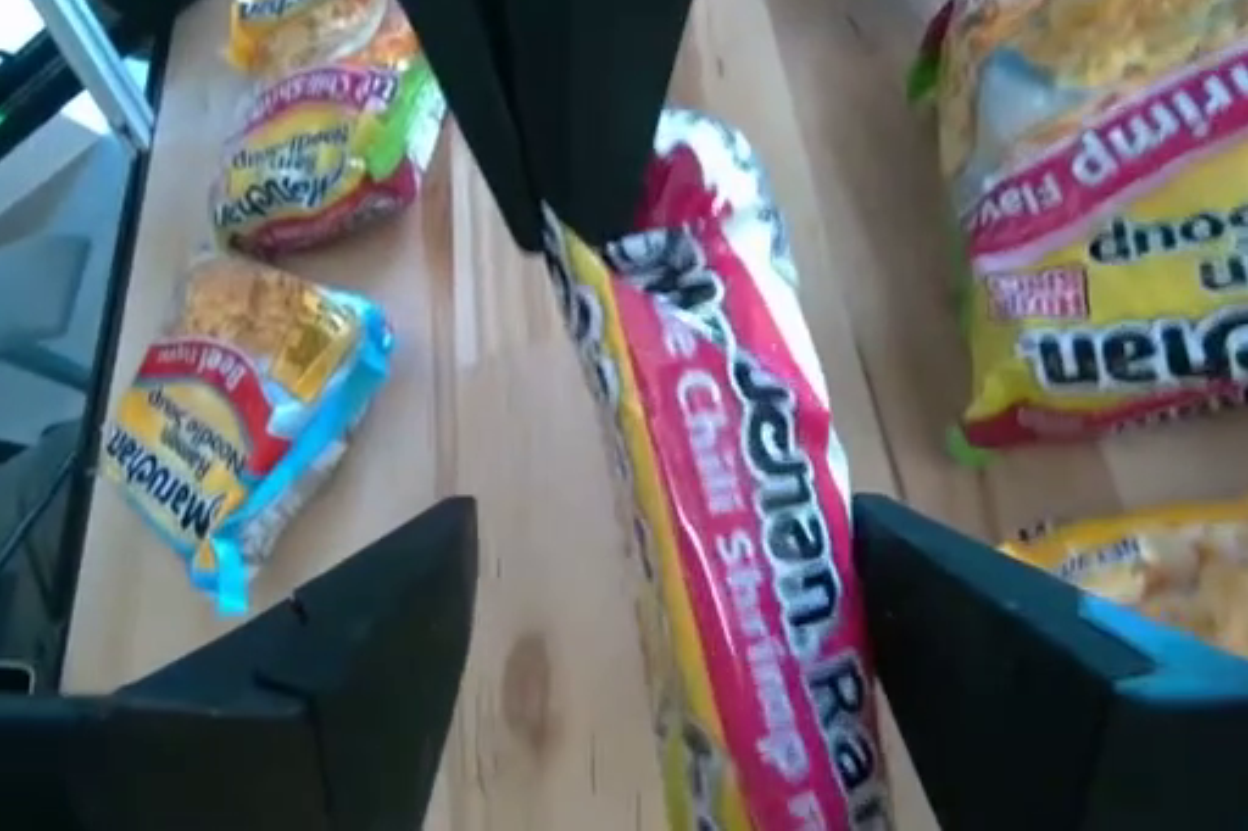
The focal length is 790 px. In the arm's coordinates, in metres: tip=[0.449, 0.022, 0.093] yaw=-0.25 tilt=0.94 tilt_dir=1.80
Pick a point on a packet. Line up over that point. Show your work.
Packet: pixel (744, 515)
Spot straight below the gripper: (664, 531)
Offset right in the picture ≈ 0.016 m
Offset up in the picture ≈ -0.003 m
Picture right, in the arm's axes = (cos(yaw), sin(yaw)) = (cos(-0.25), sin(-0.25)) = (0.969, -0.247)
Picture up, in the arm's axes = (-sin(yaw), cos(yaw)) = (0.247, 0.969)
Move = offset right × picture right + offset up × picture up = 0.016 × (0.969, -0.247) + (-0.003) × (0.247, 0.969) = (0.015, -0.007) m
Goal = tip + move = (0.449, 0.022) + (0.015, -0.007) = (0.464, 0.015) m
Length of the move = √(0.015² + (-0.007)²) = 0.017 m
Lined up to begin with (within 0.02 m)? 0.017 < 0.02, so yes
